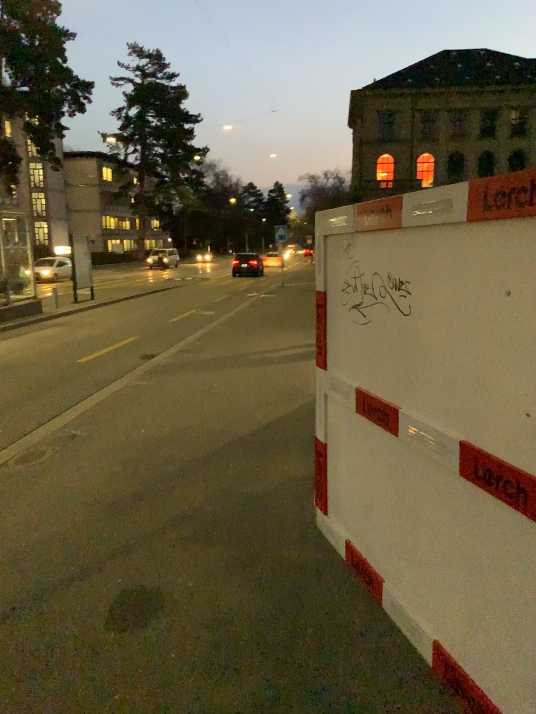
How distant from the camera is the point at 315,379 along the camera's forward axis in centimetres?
397

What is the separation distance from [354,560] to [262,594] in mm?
576

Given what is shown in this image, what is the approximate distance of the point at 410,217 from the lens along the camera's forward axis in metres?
2.64

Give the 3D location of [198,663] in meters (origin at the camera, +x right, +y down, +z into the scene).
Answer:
(-0.32, 1.47, 2.76)

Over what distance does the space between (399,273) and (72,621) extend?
243 centimetres

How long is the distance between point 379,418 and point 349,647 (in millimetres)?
1116

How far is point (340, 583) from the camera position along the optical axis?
3.39 metres

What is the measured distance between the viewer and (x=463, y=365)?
2354 millimetres

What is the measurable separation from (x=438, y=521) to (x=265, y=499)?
2.13 m

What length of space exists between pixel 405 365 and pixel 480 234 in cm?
82

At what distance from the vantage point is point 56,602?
10.7 ft

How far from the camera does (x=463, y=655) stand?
2463 millimetres

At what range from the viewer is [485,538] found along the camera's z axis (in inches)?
88.7

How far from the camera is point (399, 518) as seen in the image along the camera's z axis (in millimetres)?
2957

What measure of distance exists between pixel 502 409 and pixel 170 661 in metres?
1.91

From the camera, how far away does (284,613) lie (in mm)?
3121

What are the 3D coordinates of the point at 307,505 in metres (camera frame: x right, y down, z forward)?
(0.30, 1.17, 4.43)

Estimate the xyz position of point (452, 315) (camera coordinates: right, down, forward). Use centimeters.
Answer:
(75, -14, 240)
